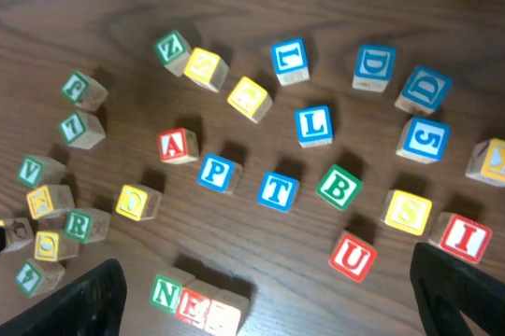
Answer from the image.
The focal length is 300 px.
A gripper closing on the blue block located at column 278, row 186 needs an opening of about 3.1 cm.
To grasp the yellow block located at column 409, row 209, the gripper must open about 3.0 cm.
The yellow block located at column 409, row 209 and the blue block located at column 278, row 186 sit about 11.0 cm from each other.
